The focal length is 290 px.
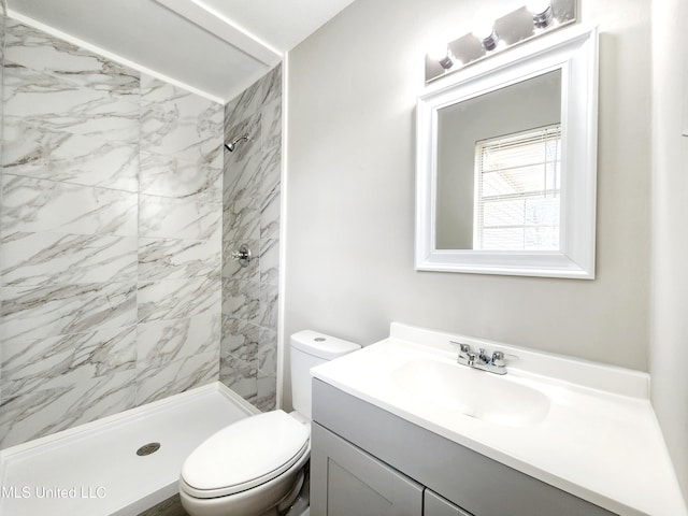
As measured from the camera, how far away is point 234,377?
2.16 metres

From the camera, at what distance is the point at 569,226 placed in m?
0.84

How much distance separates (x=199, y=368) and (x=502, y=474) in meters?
2.25

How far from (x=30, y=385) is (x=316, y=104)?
87.0 inches

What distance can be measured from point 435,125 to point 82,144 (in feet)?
6.56

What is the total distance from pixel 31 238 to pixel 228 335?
50.1 inches

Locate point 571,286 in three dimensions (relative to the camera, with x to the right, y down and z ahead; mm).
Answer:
(670, 84, 842)

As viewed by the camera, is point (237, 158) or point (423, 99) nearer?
point (423, 99)

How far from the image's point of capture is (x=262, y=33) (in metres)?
1.64

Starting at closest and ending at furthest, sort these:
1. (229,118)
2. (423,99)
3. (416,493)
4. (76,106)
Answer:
(416,493) < (423,99) < (76,106) < (229,118)

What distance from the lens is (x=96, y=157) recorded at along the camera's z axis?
1.73 metres

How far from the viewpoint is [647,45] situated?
2.46 ft

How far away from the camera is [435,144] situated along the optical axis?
111cm

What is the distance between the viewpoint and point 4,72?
148cm

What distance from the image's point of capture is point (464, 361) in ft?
3.21

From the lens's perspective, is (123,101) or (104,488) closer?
(104,488)

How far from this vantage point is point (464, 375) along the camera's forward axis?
96cm

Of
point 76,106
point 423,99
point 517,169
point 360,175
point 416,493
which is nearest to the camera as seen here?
point 416,493

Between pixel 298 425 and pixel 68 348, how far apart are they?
149 centimetres

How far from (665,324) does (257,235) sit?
6.18ft

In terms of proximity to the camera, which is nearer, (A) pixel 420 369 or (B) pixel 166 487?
(A) pixel 420 369

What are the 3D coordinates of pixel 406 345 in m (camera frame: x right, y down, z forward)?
(0.25, 0.35, 1.15)

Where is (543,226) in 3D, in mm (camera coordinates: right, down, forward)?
(625, -99, 895)
